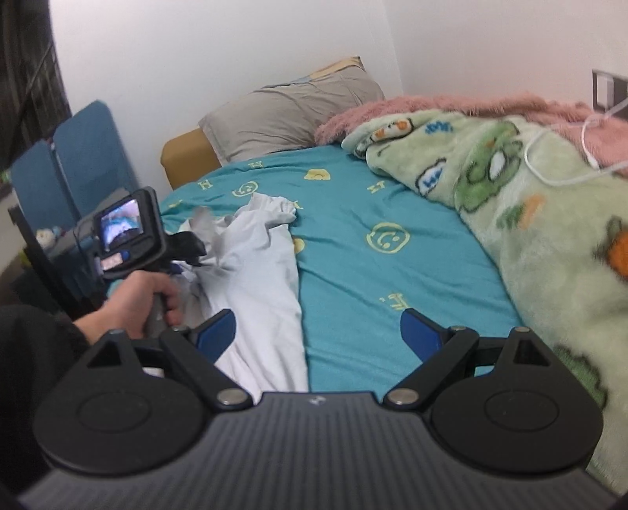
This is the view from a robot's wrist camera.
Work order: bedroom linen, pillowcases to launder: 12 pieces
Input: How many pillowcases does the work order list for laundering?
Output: 12 pieces
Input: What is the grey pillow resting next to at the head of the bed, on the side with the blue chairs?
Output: The grey pillow is next to a brownish-yellow cushion-like object.
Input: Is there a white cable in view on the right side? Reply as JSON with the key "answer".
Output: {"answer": "yes"}
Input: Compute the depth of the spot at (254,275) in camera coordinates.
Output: 41.8 cm
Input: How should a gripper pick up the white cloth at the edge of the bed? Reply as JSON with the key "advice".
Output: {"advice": "Pinch a raised fold of the fabric, close the jaws firmly, and lift slowly so it does not slip or snag."}
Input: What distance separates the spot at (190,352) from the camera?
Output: 7.5 cm
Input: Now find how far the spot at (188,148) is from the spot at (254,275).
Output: 89.4 cm
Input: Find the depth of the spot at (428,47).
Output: 89.7 cm
